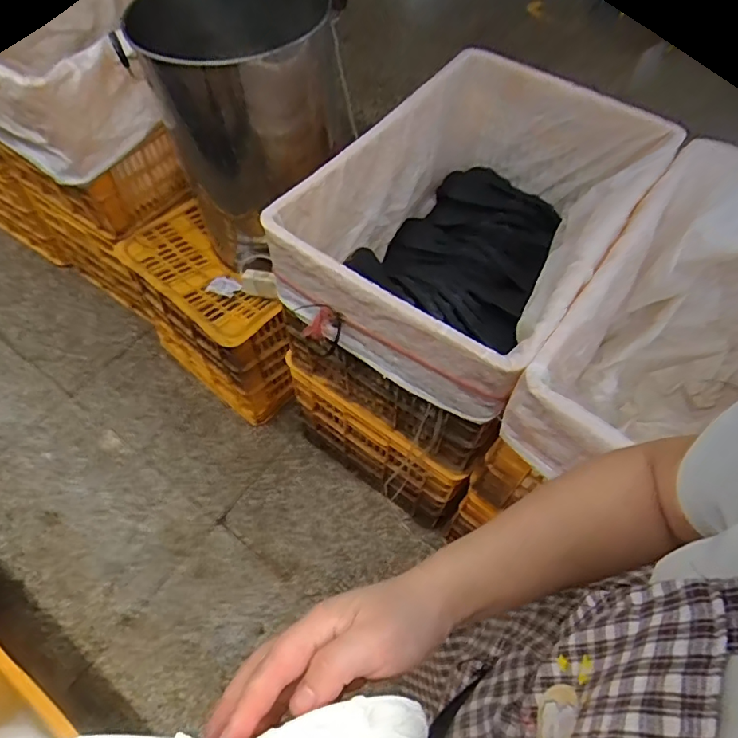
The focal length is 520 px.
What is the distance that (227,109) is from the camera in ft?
3.284

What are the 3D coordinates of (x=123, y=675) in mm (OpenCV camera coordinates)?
(-545, 681, 1157)

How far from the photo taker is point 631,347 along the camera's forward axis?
40.28 inches

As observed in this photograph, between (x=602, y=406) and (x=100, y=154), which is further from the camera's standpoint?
(x=100, y=154)

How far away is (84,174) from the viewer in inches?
46.81

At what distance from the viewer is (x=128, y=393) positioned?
154.7 centimetres

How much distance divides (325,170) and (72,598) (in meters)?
1.152

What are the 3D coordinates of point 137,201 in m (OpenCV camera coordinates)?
(-0.621, -0.450, 1.397)

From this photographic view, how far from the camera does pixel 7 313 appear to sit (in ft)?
5.638

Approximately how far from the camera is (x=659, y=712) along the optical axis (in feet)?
0.689

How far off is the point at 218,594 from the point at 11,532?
0.568 metres

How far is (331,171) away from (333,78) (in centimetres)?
36.9

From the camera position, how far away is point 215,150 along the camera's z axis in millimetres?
1074

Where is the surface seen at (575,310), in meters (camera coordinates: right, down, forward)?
(0.290, -0.082, 0.732)

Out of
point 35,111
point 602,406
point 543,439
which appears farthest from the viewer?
point 35,111

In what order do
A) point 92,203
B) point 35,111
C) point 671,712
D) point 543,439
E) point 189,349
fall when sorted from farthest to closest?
1. point 189,349
2. point 92,203
3. point 35,111
4. point 543,439
5. point 671,712

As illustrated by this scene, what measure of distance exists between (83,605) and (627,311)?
136.2 centimetres

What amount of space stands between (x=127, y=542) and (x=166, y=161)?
3.187 feet

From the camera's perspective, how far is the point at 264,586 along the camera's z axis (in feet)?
4.082

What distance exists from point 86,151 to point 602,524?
126.0 centimetres

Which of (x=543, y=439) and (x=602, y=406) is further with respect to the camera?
(x=602, y=406)

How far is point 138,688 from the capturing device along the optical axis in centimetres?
114.6

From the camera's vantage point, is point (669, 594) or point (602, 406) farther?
point (602, 406)
